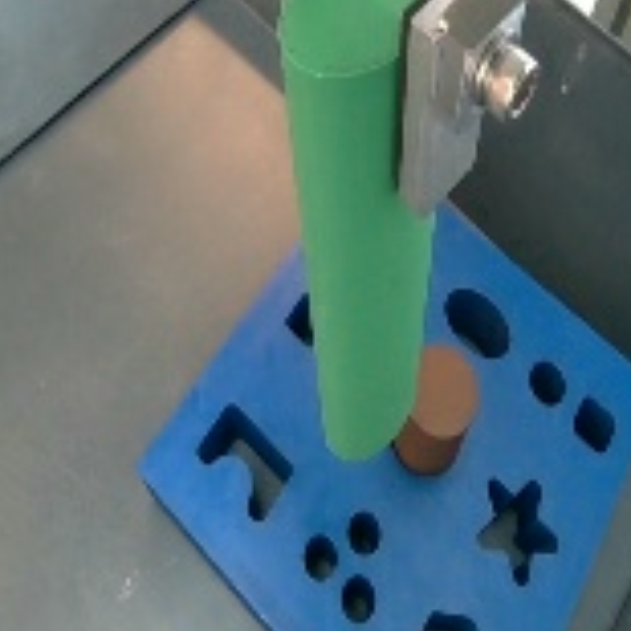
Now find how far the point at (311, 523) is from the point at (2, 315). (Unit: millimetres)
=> about 257 mm
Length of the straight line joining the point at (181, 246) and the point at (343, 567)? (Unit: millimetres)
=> about 223 mm
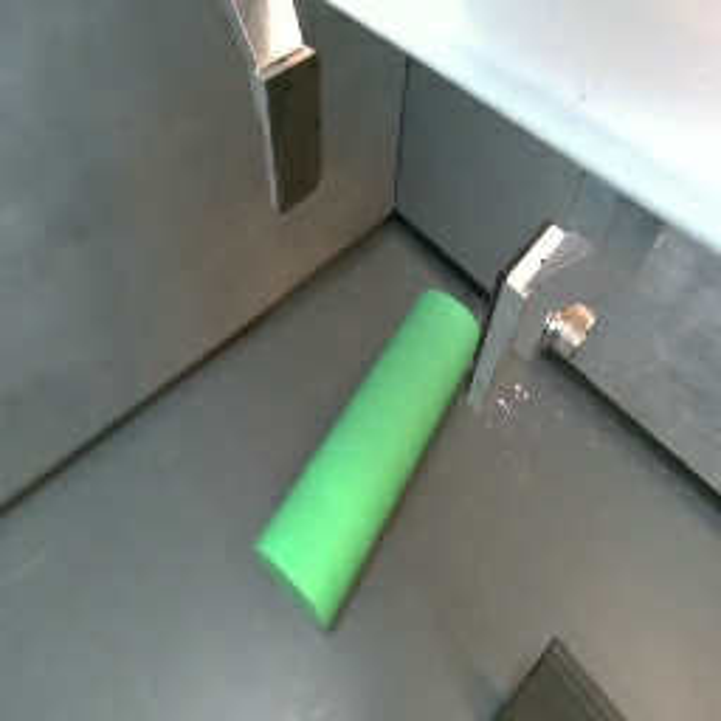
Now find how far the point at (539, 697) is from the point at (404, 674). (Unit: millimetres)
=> about 56 mm
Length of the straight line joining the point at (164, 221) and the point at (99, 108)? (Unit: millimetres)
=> about 53 mm
